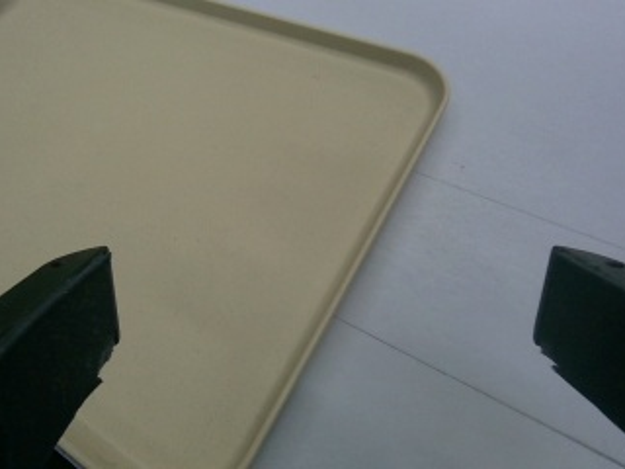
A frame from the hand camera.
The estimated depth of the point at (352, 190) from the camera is 23.7 centimeters.
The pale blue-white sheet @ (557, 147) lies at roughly 25.0 centimeters from the camera.
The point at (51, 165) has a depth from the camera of 25.3 centimeters.
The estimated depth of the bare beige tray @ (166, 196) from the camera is 23.9 centimeters.
